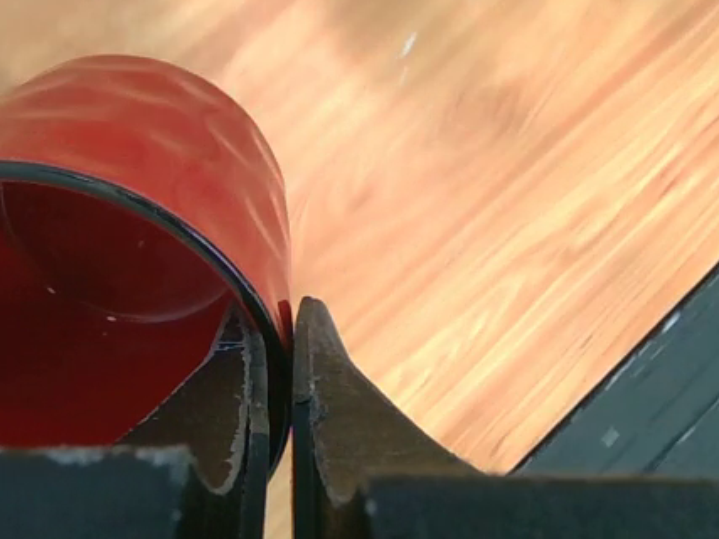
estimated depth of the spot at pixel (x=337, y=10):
30.7 cm
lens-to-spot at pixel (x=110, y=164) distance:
10.5 cm
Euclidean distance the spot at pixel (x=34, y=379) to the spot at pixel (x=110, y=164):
7.4 cm
